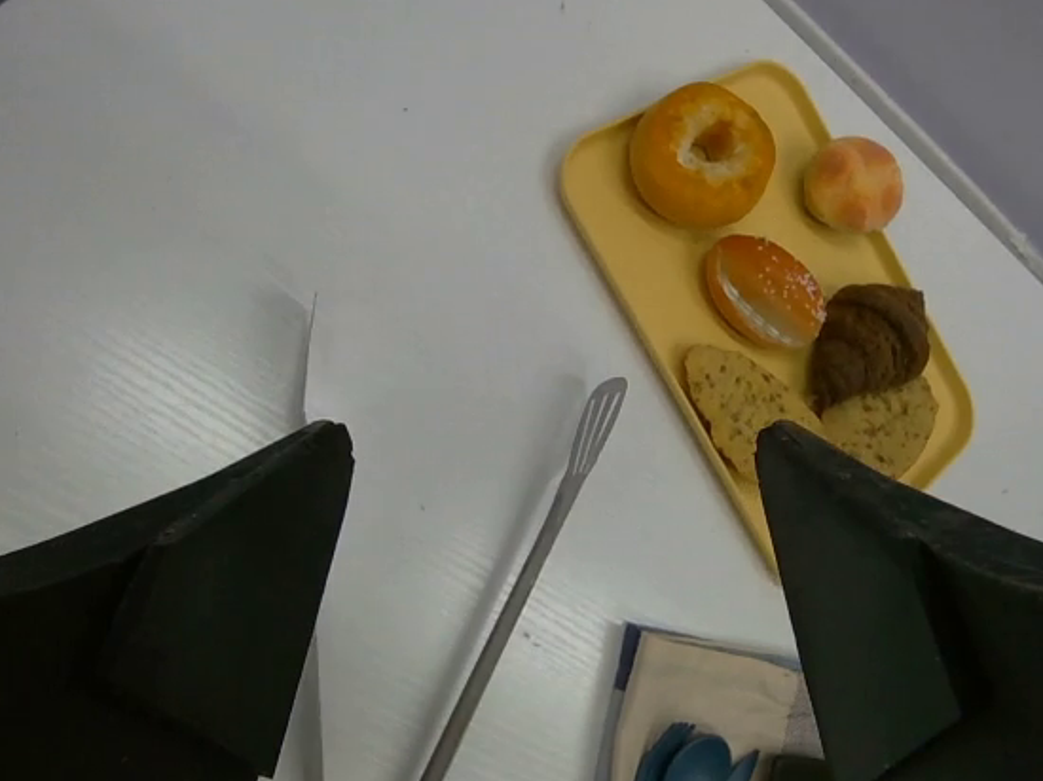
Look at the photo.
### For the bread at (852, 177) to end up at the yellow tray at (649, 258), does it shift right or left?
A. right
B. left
B

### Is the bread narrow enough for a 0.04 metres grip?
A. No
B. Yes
A

